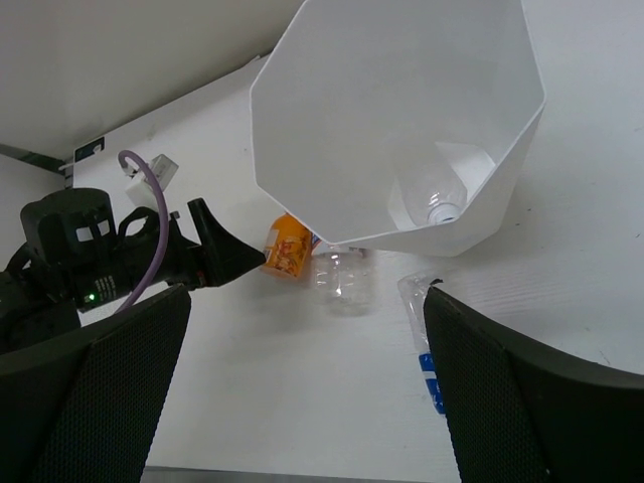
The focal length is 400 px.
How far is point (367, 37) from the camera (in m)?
0.359
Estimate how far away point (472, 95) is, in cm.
40.6
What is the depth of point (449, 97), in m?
0.432
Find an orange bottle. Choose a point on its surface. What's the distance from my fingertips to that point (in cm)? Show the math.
Where the fingertips would meet: at (305, 291), depth ≈ 14.9 cm
Orange bottle: at (287, 251), depth ≈ 56.0 cm
Forward = object depth - fingertip depth = 56.0 - 14.9 = 41.1 cm
Right of the fingertips ≈ -4.3 cm
Down from the fingertips ≈ -1.2 cm
Straight-line distance = √(forward² + right² + down²) = √(41.1² + (-4.3)² + (-1.2)²) = 41.3 cm
